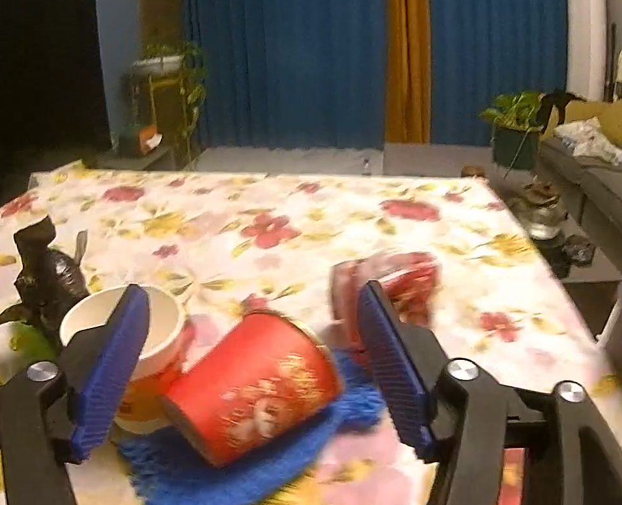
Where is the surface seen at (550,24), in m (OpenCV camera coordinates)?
(2.089, -1.750, 2.519)

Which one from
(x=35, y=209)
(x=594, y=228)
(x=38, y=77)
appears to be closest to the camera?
(x=35, y=209)

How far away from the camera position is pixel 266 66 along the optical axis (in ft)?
9.88

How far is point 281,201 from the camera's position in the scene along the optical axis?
1.803 ft

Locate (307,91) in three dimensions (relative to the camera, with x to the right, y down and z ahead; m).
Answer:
(-0.010, -1.299, 3.090)

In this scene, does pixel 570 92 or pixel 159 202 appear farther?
pixel 570 92

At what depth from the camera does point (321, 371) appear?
21.6 cm

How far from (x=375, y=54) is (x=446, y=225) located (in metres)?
2.86

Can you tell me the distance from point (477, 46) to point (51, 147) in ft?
10.01

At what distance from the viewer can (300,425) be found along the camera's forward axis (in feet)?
0.74

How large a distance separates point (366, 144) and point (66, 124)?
2.38 m

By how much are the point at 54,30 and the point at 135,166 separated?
763 mm

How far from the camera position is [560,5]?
7.926ft

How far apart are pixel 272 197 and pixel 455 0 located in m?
3.01

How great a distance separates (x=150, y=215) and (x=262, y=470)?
40.5 cm

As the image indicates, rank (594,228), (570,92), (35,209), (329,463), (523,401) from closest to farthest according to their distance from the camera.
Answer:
(523,401)
(329,463)
(35,209)
(594,228)
(570,92)

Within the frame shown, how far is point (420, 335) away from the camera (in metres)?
0.10

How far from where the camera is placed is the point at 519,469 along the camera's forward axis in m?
0.20

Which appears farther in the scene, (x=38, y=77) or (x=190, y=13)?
(x=190, y=13)

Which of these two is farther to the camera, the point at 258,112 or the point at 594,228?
the point at 258,112

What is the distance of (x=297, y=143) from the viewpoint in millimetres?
3316

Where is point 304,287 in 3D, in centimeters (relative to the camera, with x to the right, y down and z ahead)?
(-0.6, 3.3, 37.6)

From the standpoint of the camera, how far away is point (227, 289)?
1.210 feet
